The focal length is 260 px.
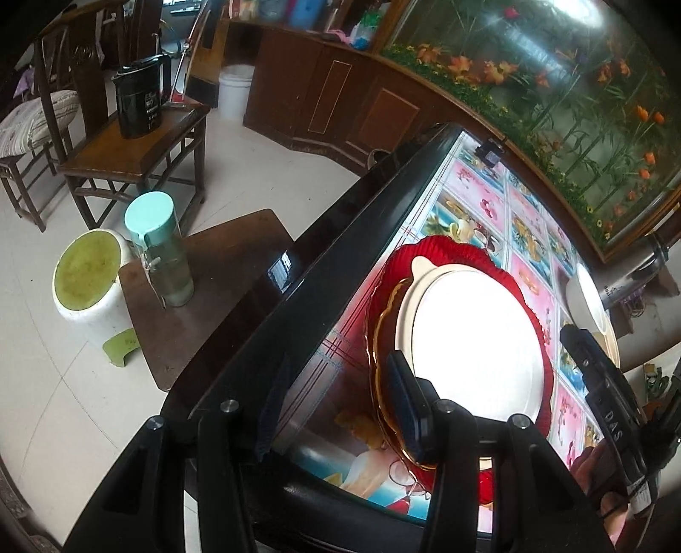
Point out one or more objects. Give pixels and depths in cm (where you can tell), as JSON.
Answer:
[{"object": "mint-lidded bottle", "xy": [157, 251], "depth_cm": 24.7}, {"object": "scalloped red plate", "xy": [460, 251], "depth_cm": 19.2}, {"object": "white plate", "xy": [472, 340], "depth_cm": 14.7}, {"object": "bin", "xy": [89, 285]}, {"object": "gold-rimmed plate", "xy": [383, 353]}]

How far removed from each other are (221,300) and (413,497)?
39.7 cm

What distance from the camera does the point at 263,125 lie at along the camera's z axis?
52.62 inches

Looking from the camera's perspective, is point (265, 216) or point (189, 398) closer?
point (189, 398)

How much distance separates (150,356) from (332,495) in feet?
1.181

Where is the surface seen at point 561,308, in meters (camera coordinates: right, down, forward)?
(0.384, 0.035, 0.327)

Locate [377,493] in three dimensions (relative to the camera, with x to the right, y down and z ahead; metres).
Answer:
(0.026, 0.131, 0.128)

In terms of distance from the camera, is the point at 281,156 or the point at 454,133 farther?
the point at 281,156

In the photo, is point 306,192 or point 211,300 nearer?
point 211,300

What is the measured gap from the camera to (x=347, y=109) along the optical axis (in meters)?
1.212

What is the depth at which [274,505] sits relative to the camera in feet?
0.341

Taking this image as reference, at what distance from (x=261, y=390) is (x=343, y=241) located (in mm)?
151

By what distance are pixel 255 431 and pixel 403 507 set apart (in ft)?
0.453

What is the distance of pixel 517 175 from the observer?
1.808ft

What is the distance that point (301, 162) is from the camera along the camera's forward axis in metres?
1.371

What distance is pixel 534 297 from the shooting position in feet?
0.978

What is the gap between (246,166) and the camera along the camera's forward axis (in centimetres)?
122.2

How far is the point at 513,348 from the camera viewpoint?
150 millimetres
